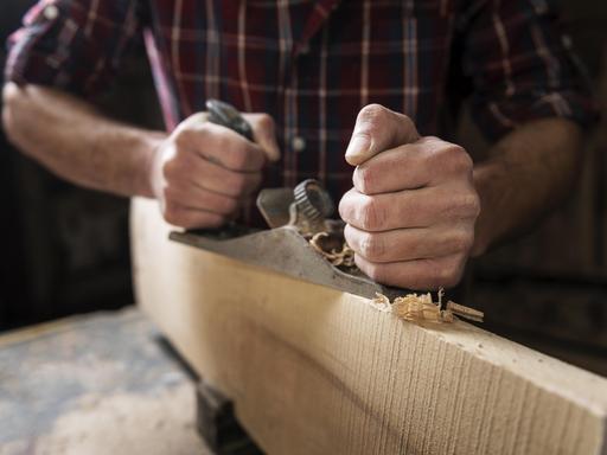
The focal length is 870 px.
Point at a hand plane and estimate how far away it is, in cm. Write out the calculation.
Pixel: (286, 230)
Edges: (208, 109), (395, 296)
Apparent size = √((395 − 208)² + (296 − 109)²) = 264 px
Actual size ≈ 17.5 cm
Depth = focal length × actual size ÷ apparent size = 870 × 17.5 ÷ 264 = 57.7 cm
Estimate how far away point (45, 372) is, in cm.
81.1
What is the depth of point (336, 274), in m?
0.525
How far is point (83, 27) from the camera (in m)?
0.794
